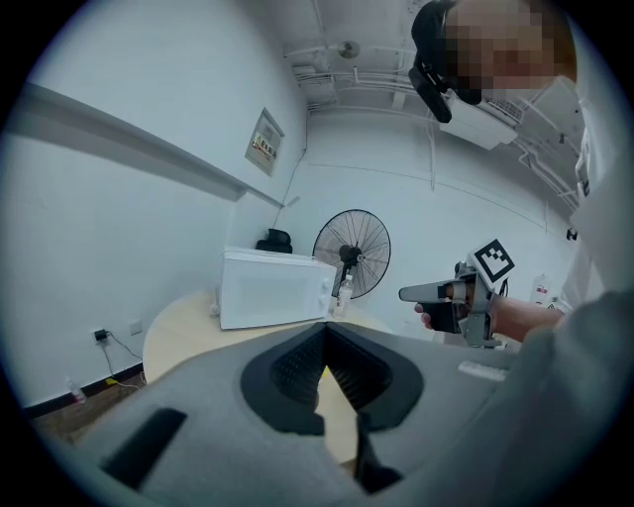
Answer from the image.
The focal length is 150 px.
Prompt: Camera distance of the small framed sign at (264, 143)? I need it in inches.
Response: Around 48.8 in.

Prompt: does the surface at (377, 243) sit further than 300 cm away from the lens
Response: no

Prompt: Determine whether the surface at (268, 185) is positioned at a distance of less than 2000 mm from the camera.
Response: yes

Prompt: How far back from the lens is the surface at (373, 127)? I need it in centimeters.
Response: Estimated at 164.4 cm.

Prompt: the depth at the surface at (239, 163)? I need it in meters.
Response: Looks like 1.009 m.

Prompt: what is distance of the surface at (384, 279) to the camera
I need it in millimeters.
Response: Depth: 1656 mm.

